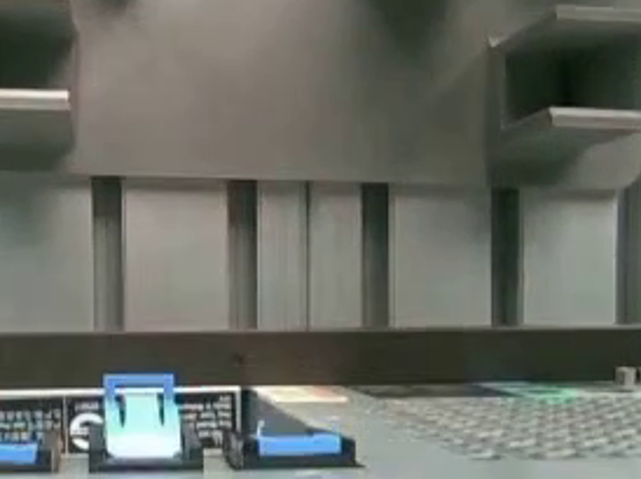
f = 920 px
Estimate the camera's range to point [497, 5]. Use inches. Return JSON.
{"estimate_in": 11.6}
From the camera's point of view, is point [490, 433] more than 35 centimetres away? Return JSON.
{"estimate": false}
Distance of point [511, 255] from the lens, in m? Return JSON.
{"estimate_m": 0.294}
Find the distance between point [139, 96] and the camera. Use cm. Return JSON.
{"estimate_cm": 26.8}
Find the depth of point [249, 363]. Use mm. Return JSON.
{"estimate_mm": 254}
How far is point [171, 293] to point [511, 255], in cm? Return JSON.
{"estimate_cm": 10.4}
